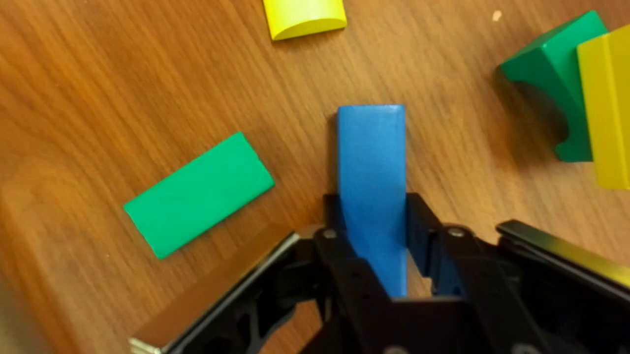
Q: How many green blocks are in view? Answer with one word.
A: Two
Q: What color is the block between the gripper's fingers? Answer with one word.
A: Blue
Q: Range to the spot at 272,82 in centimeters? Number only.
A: 17.4
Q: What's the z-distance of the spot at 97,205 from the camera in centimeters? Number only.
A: 16.8
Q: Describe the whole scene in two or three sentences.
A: A black gripper reaches in from the bottom of the view over a brown wood-grain surface. Colorful toy blocks in different shapes are spread around on the surface.
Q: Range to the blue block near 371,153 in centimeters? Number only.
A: 16.0
